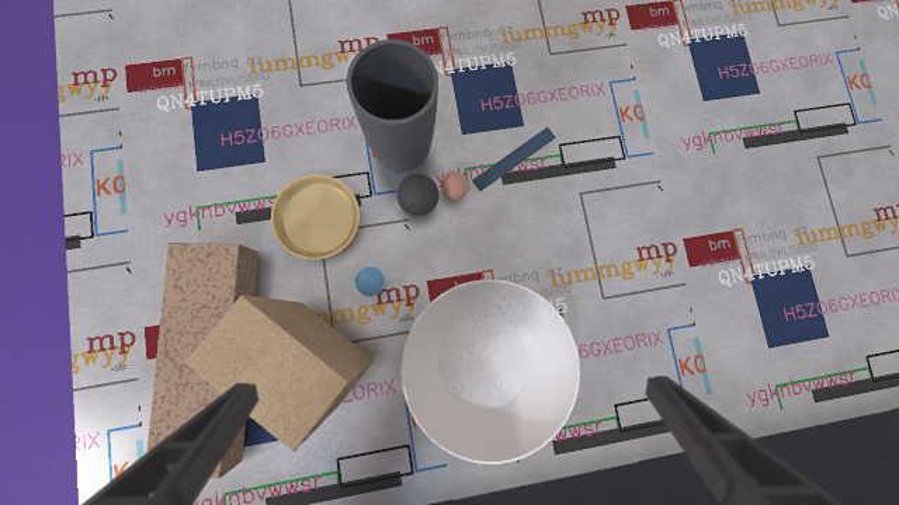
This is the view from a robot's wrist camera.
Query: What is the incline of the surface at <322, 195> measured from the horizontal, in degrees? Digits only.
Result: 0
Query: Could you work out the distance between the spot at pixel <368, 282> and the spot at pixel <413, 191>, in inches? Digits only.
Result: 4
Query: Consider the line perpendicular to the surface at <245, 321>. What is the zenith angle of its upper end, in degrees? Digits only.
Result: 0
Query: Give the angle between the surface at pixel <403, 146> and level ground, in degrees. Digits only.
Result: 89
